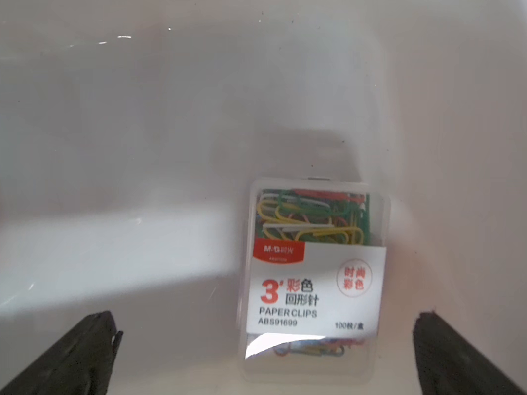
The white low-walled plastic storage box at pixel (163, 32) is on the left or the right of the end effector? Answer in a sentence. With respect to the fingers, the white low-walled plastic storage box at pixel (163, 32) is located on the left.
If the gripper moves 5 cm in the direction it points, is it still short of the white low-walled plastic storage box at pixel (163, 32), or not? Yes.
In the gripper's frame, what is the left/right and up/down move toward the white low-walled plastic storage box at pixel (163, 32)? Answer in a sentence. The in-plane displacement from the gripper axis to the white low-walled plastic storage box at pixel (163, 32) amounts to 3.5 cm left and 6.8 cm up.
